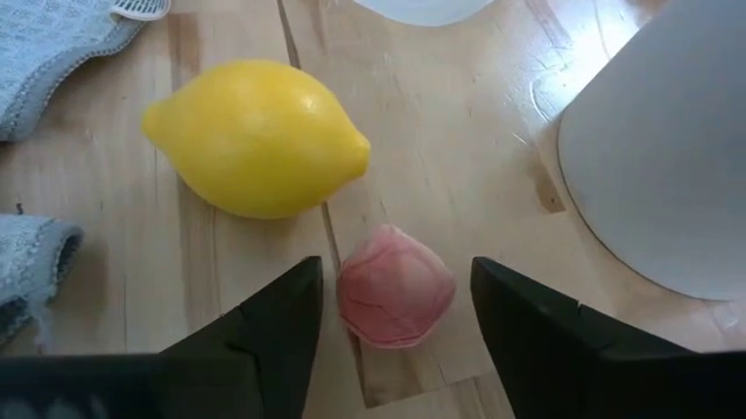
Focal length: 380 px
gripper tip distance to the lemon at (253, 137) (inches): 2.2
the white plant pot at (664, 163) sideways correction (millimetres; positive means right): +74
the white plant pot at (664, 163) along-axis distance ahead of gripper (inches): 0.4
